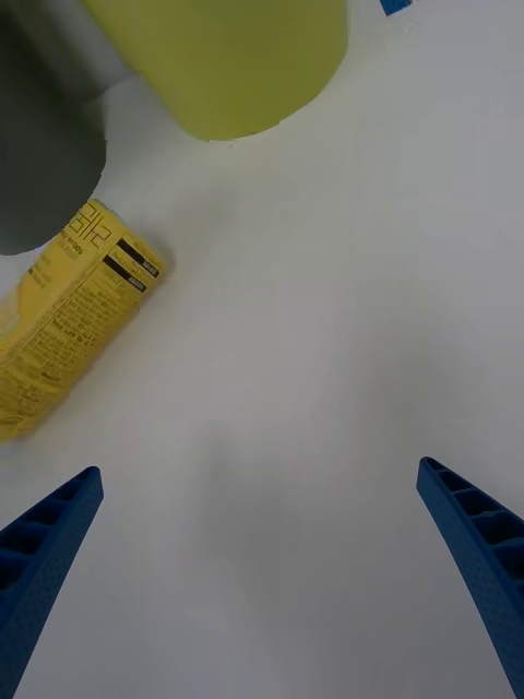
Next, the distance between the gray bin at (37, 143) and the yellow carton at (64, 329).
1. 8.8 cm
2. 16.8 cm
3. 4.6 cm
4. 32.1 cm
Answer: 2
Distance of the gray bin at (37, 143) from the lens?
1. 69.8 cm
2. 15.1 cm
3. 7.1 cm
4. 32.5 cm
Answer: 4
Please report the distance between the lens and the light green bin at (229, 60).
1. 26.8 cm
2. 54.1 cm
Answer: 1
Depth to the yellow carton at (64, 329), please.
1. 95.9 cm
2. 26.0 cm
3. 49.9 cm
Answer: 2
Estimate the distance from the camera to the point at (117, 289).
1. 71.7 cm
2. 43.7 cm
3. 26.7 cm
Answer: 3
depth check: the point at (213, 127) beyond the point at (262, 308)?
1. Yes
2. No
Answer: 1
Is it the case that the point at (249, 436) lies farther from the camera than the point at (233, 229)?
1. No
2. Yes
Answer: 1
